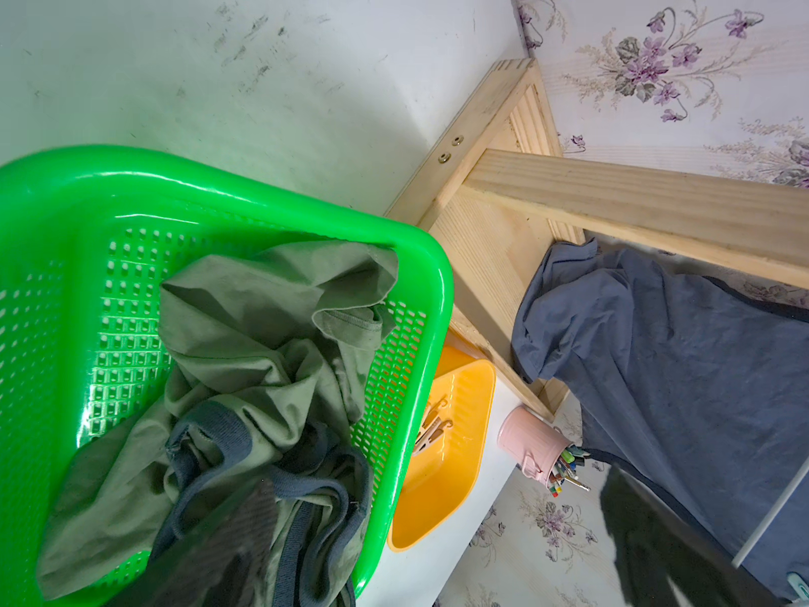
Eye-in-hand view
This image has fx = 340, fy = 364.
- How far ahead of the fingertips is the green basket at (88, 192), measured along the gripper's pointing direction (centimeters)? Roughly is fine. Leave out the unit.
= 8
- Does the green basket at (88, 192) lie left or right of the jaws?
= left
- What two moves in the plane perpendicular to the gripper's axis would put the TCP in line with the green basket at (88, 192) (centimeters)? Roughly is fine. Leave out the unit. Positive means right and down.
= -14, -6
